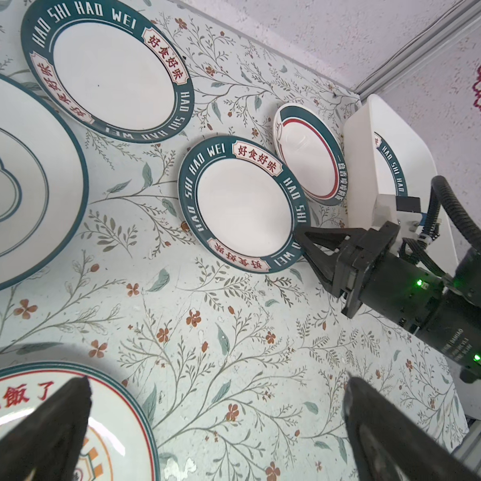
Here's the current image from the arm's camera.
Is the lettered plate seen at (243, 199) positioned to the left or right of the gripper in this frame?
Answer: Relative to my fingers, the lettered plate seen at (243, 199) is on my right.
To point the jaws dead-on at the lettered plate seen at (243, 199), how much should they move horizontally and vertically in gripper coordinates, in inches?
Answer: To line the gripper up with the lettered plate seen at (243, 199) in its own frame, it should move 1.2 in to the right and 1.1 in down.
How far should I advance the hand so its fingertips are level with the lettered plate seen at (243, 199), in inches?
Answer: Along the tool axis, the lettered plate seen at (243, 199) sits beyond the tool tip by 10.8 in.
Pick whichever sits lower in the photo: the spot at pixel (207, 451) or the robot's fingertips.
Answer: In the photo, the spot at pixel (207, 451) appears lower than the robot's fingertips.
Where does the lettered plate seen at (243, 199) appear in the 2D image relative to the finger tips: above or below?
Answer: In the 2D image, the lettered plate seen at (243, 199) is above the finger tips.
